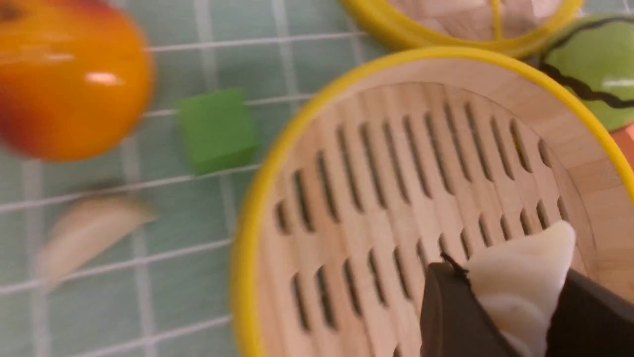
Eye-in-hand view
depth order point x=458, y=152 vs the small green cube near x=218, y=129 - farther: Point x=458, y=152.
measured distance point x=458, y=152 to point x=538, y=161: 5 cm.
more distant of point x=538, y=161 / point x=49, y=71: Point x=538, y=161.
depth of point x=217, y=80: 27 cm.
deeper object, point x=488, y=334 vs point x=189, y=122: Point x=189, y=122.
